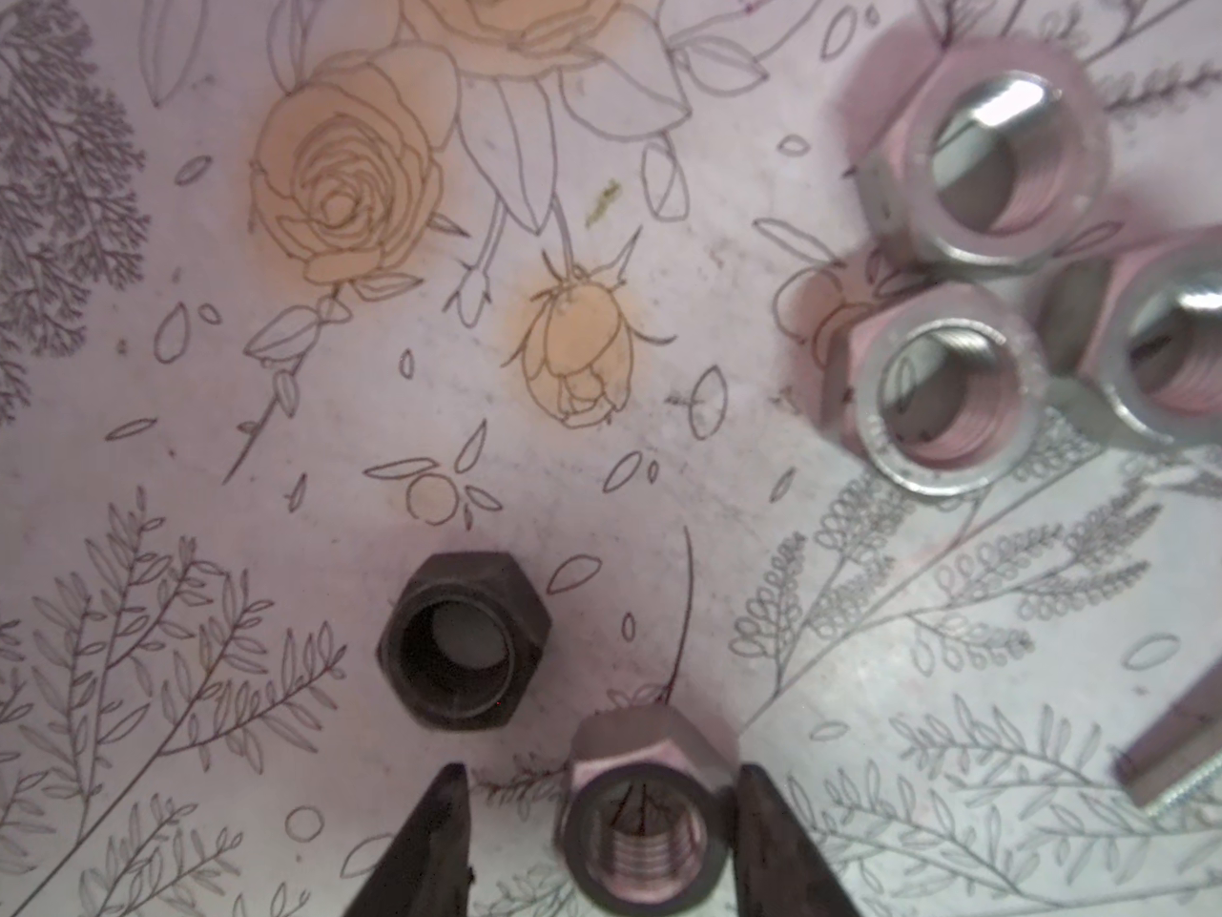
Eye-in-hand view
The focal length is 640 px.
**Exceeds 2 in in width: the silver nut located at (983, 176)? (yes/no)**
No

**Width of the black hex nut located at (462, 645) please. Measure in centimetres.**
2.0 cm

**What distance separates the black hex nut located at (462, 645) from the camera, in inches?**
3.6 in

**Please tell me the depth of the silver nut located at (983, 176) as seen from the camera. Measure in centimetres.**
8.2 cm

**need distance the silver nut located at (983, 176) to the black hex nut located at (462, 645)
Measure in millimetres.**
92 mm

